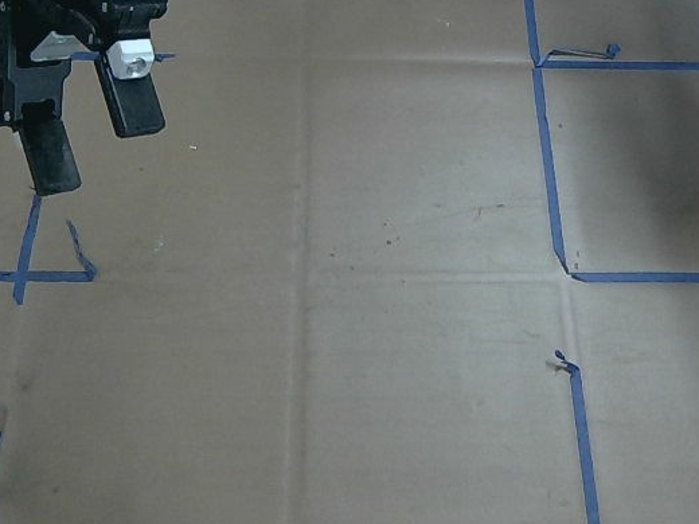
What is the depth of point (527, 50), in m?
0.986
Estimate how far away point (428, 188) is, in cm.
90.5
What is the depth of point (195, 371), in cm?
80.3
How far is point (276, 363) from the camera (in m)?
0.809
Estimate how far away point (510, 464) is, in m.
0.778
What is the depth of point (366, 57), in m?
0.979
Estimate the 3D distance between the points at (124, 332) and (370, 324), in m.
0.216
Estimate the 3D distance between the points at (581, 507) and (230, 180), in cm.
42.4
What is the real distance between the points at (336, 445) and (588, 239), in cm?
30.1
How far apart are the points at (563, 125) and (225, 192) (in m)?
0.344
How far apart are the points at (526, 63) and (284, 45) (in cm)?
25.5
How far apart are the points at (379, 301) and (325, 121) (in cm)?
19.5
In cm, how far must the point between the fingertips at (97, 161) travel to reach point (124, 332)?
41.7
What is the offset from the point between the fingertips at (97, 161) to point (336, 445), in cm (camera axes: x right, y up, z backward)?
10.0, -24.4, -33.2
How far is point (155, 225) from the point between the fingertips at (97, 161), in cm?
43.4
